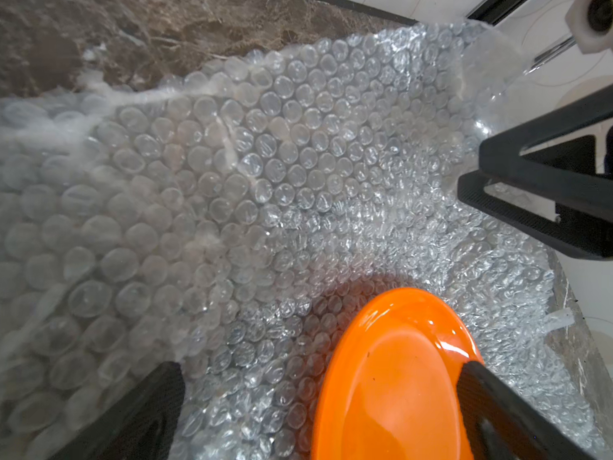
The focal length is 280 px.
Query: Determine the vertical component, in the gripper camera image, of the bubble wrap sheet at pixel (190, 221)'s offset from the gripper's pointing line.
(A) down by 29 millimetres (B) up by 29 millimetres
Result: (B)
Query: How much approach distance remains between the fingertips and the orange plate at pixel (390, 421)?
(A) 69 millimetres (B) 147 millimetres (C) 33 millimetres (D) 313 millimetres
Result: (C)
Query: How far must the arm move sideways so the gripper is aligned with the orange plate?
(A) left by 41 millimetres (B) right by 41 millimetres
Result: (B)
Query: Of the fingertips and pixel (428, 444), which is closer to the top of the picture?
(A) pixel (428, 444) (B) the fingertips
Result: (B)
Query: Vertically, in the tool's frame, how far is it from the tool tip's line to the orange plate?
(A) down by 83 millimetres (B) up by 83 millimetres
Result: (A)
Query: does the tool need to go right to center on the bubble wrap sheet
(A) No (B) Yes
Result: (A)
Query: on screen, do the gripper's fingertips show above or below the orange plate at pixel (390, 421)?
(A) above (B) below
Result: (A)
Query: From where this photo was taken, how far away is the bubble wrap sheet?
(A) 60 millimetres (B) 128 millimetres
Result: (B)
